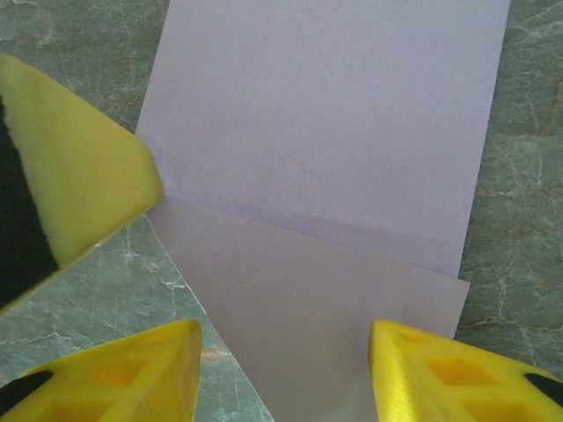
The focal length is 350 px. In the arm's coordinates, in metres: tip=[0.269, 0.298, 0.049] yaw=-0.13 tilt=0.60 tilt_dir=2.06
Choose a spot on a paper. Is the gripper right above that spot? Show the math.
Paper: at (294, 301)
Spot straight below the gripper: (311, 315)
Gap right in the image ~ -0.006 m
Gap up in the image ~ 0.004 m
Image right, in the arm's axes = (cos(yaw), sin(yaw)) = (cos(-0.13), sin(-0.13)) = (0.992, -0.130)
Image up, in the arm's axes = (-sin(yaw), cos(yaw)) = (0.130, 0.992)
Move = gap right * image right + gap up * image up = -0.006 * (0.992, -0.130) + 0.004 * (0.130, 0.992) = (-0.005, 0.005) m
New position = tip + move = (0.269, 0.298) + (-0.005, 0.005) = (0.264, 0.303) m
Length of the move = sqrt((-0.005)**2 + 0.005**2) = 0.007 m
Lined up (within 0.02 m)? 0.007 < 0.02, so yes
